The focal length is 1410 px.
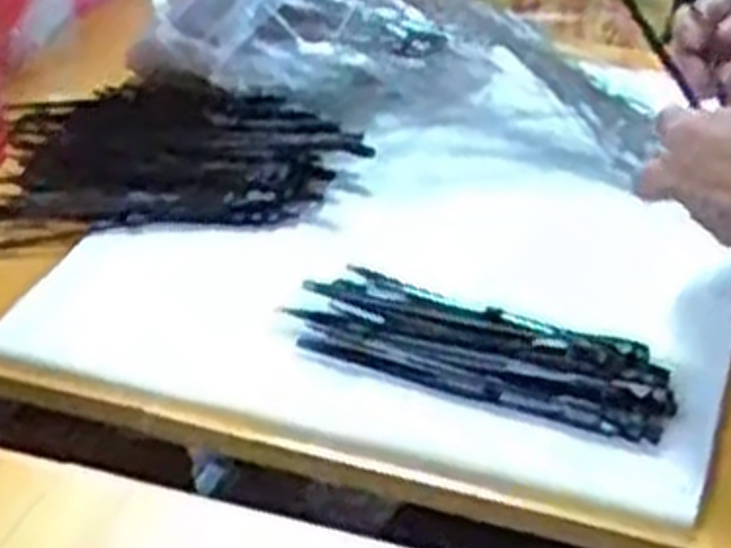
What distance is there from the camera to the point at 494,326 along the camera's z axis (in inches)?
29.44

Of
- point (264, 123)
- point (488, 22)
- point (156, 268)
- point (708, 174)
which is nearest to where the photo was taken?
point (708, 174)

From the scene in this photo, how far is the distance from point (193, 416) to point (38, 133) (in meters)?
0.34

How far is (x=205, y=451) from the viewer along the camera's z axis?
0.72 metres

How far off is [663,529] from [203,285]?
0.28 m

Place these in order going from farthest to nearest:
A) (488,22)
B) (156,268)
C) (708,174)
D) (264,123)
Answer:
(488,22) → (264,123) → (156,268) → (708,174)

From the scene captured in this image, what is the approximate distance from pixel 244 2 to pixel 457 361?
0.38m

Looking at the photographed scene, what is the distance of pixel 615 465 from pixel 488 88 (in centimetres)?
40.3

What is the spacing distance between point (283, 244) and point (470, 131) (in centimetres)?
21.4

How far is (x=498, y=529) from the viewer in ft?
2.22

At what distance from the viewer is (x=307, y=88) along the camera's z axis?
0.94 meters

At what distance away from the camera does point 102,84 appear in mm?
1061

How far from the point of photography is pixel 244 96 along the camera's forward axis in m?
0.95

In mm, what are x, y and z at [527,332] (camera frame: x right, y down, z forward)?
(84, 30, 739)

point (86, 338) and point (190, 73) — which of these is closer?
point (86, 338)

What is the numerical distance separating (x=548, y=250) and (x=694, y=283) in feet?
0.38

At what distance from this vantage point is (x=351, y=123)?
92.4cm

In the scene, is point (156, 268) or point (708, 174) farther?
point (156, 268)

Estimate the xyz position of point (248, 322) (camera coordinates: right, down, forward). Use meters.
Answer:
(-0.063, 0.026, 0.760)

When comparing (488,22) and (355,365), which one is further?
(488,22)

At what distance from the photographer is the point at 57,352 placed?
0.74m

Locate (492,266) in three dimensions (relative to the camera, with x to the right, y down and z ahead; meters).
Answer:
(0.081, -0.005, 0.906)

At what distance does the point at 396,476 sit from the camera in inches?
26.91
